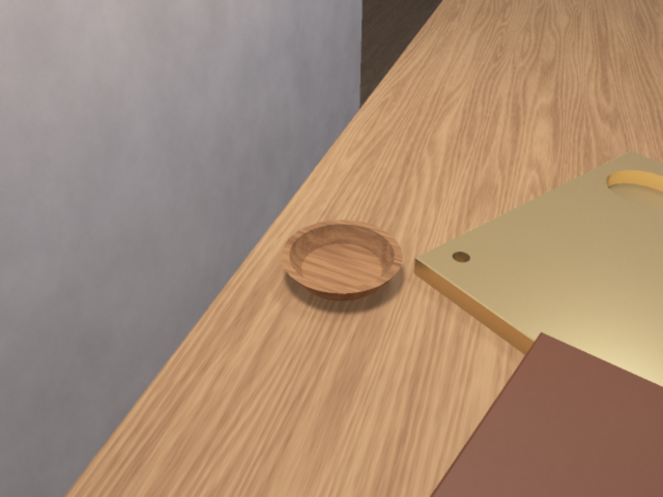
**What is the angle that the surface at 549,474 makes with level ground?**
Approximately 0°

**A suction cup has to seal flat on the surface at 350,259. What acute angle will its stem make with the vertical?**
Approximately 0°

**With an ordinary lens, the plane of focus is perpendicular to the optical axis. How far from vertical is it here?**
Approximately 37°

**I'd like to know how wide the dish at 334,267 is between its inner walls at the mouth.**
Approximately 4.7 cm

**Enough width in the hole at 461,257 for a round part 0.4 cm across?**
Yep

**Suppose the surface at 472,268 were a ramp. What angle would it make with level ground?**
Approximately 0°

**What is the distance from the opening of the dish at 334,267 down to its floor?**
Approximately 0.8 cm

